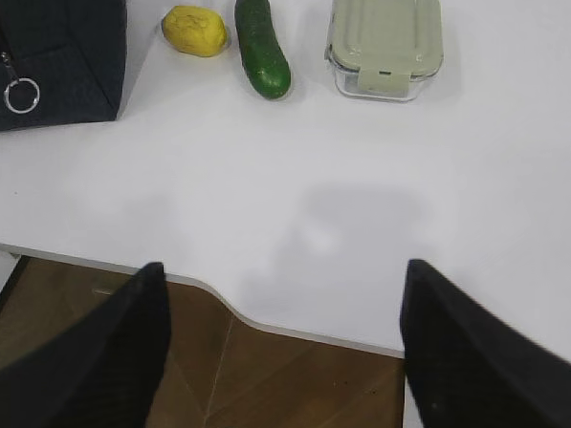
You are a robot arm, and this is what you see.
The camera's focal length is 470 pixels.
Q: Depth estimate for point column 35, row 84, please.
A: 38.3 centimeters
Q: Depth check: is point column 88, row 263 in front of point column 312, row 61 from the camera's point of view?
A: Yes
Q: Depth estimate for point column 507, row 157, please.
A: 43.5 centimeters
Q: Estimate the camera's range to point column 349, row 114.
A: 45.9 centimeters
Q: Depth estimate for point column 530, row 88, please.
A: 48.2 centimeters
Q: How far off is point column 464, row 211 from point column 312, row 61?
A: 22.5 centimeters
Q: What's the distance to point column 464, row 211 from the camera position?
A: 40.3 centimeters
